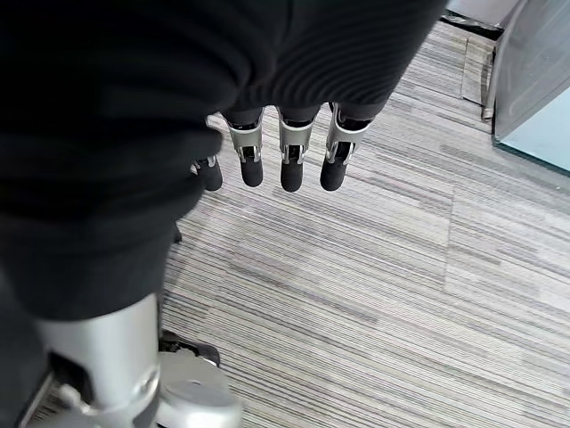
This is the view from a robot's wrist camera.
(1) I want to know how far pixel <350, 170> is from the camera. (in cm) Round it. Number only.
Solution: 70
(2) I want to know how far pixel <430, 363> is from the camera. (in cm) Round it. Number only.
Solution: 54
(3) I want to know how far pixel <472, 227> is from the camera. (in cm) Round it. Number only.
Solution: 67
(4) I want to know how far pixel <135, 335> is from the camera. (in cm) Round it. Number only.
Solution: 7
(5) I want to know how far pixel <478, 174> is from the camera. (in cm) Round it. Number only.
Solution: 74
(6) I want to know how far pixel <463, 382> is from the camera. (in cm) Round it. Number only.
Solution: 53
